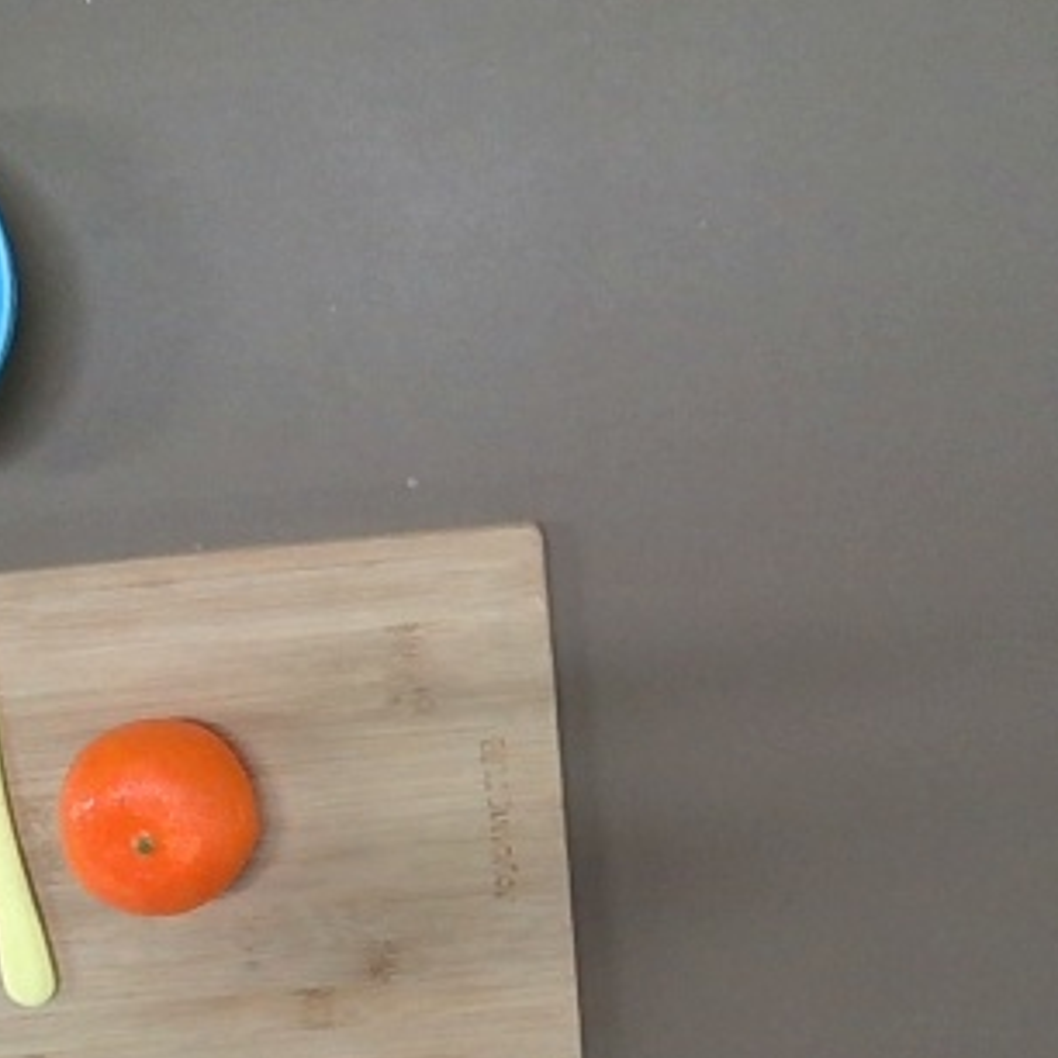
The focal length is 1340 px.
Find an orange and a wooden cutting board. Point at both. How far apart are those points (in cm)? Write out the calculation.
Orange: at (160, 800), depth ≈ 49.0 cm
Wooden cutting board: at (385, 956), depth ≈ 56.1 cm
Difference across the image ≈ 10.6 cm
Depth difference = 56.1 − 49.0 = 7.1 cm
Straight-line distance = √(difference across the image² + depth difference²) = √(10.6² + 7.1²) = 12.8 cm
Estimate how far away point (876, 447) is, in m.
0.530
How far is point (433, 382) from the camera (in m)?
0.524
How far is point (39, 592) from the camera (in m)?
0.528
